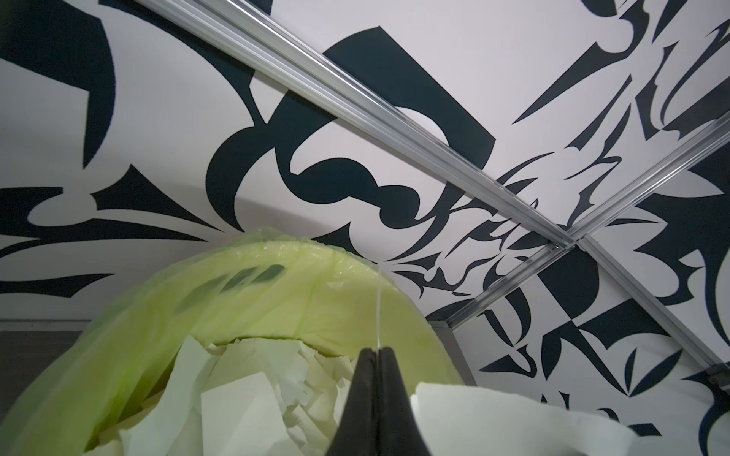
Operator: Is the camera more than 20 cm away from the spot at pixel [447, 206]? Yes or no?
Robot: Yes
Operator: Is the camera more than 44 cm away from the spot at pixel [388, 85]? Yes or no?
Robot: No
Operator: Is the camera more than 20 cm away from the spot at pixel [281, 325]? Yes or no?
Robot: Yes
